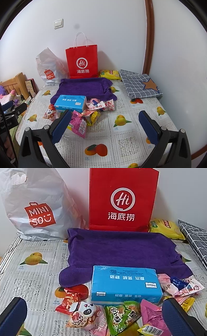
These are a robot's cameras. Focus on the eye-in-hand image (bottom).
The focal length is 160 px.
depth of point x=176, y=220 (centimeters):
73.6
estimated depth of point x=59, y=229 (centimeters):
53.9
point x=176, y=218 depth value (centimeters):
72.9
